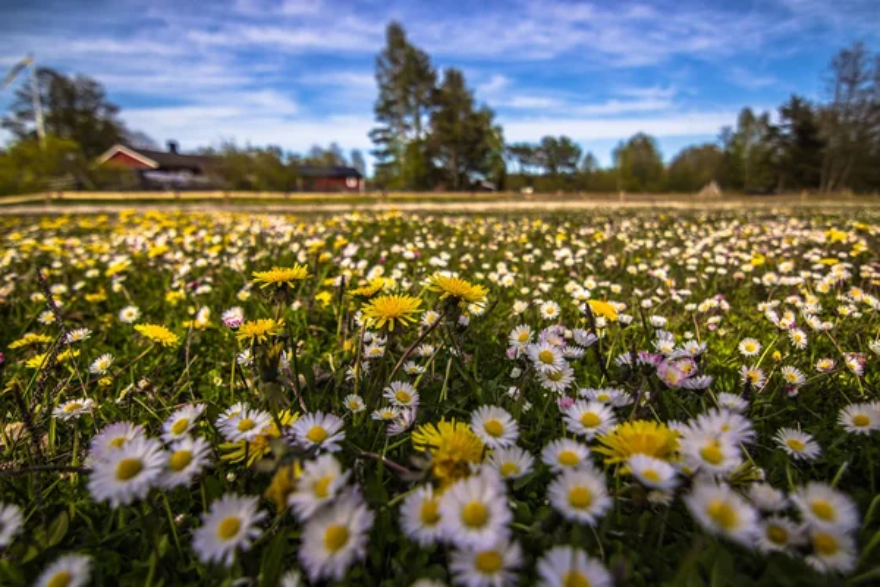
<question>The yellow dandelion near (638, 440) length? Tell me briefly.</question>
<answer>Maybe 0.036 meters.</answer>
